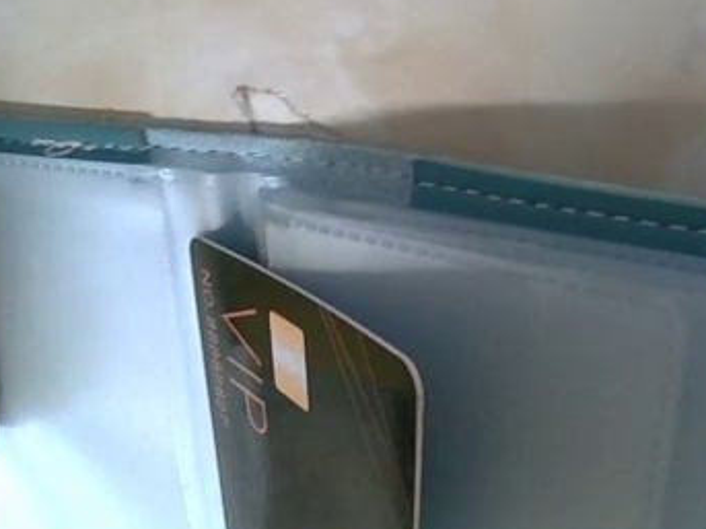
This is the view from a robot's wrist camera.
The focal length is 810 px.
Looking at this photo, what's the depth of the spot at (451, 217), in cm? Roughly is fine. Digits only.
10
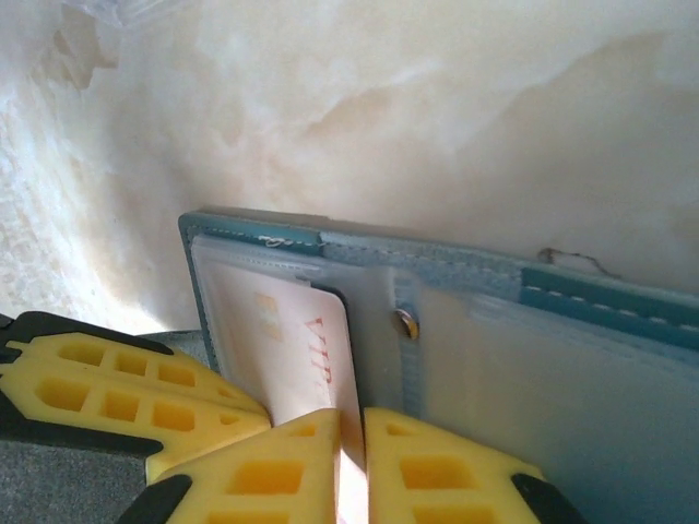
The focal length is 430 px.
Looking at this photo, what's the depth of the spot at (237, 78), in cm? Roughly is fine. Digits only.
9
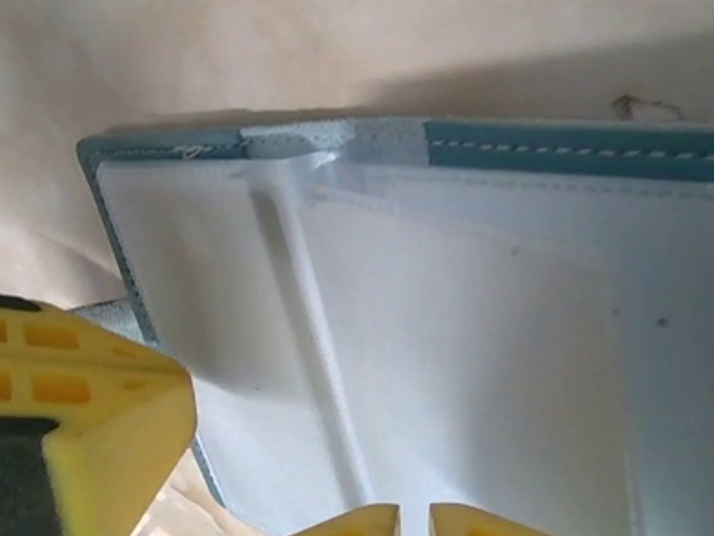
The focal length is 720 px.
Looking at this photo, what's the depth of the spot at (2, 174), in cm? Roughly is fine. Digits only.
21
